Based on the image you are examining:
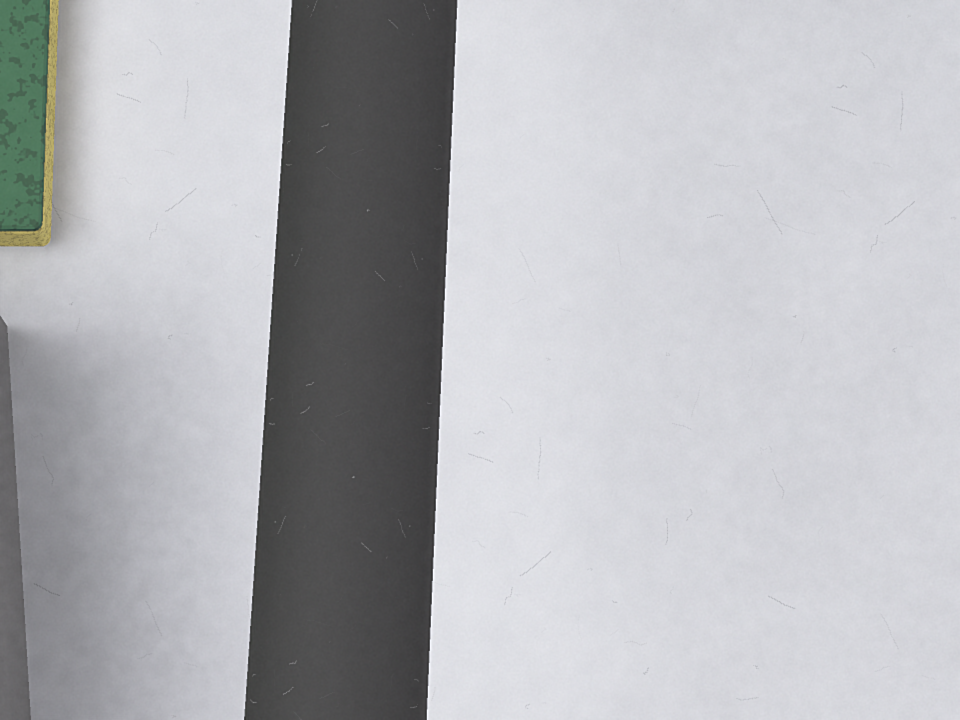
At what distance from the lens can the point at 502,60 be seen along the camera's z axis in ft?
4.19

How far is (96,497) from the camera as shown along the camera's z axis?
1247 mm

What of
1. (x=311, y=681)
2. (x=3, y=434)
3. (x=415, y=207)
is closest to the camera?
(x=311, y=681)

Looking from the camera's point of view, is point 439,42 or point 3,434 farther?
point 3,434

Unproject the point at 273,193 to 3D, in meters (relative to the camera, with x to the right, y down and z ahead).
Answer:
(-0.077, -0.062, 1.268)

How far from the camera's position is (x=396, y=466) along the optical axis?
840 millimetres

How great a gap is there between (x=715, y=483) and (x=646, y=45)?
0.549 ft

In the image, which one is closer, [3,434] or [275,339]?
[275,339]

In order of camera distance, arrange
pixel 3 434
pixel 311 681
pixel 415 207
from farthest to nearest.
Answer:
pixel 3 434 → pixel 415 207 → pixel 311 681

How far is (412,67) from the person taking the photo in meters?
0.89

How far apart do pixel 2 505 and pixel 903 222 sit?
34.7 cm

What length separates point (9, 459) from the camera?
1231 millimetres

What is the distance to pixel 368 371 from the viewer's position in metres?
0.85

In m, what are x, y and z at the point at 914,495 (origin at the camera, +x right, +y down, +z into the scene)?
(0.159, 0.049, 1.249)

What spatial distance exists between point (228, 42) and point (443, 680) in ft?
0.83

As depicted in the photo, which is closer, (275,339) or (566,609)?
(275,339)

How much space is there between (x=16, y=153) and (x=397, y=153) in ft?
1.28

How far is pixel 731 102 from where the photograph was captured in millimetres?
1276

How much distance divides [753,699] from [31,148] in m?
0.33

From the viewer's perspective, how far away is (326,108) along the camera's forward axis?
880 mm

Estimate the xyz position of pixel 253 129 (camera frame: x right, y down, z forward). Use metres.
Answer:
(-0.084, -0.086, 1.272)

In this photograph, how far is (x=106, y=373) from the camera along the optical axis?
125.5cm

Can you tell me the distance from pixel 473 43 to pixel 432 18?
38.3cm
